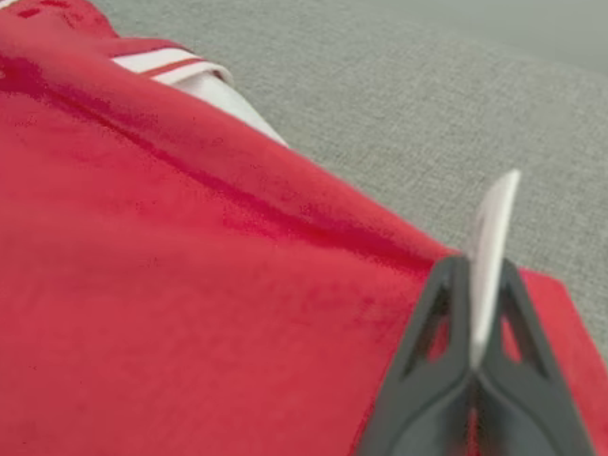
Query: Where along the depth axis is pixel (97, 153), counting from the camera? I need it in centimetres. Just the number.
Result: 17.6
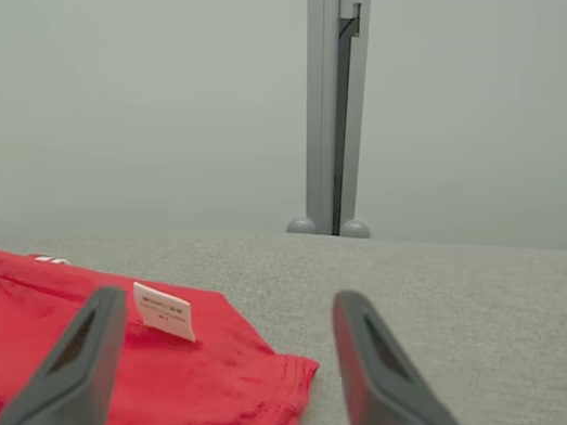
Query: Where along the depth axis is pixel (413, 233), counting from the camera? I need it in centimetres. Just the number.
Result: 70.2
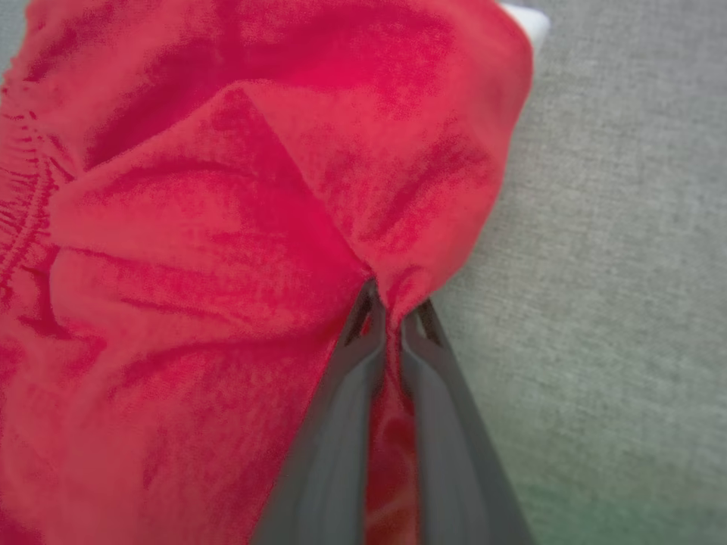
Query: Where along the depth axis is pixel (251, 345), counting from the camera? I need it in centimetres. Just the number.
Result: 11.0
